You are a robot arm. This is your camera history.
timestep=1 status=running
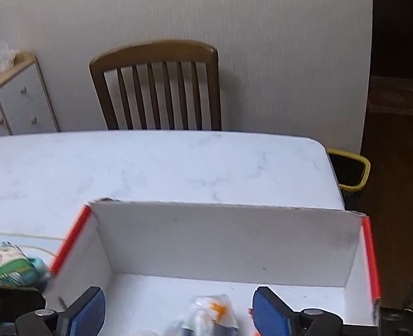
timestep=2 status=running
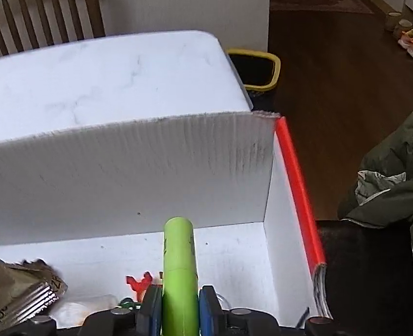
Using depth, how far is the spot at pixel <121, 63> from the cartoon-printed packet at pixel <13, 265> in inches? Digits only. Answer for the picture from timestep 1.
37.3
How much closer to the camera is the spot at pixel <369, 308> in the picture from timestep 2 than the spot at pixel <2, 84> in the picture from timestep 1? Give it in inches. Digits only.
23.8
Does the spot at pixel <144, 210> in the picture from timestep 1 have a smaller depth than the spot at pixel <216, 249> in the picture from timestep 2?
No.
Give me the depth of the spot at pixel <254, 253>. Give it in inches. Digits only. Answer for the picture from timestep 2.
10.2
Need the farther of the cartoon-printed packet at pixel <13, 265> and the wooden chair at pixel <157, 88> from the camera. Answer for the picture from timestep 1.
wooden chair
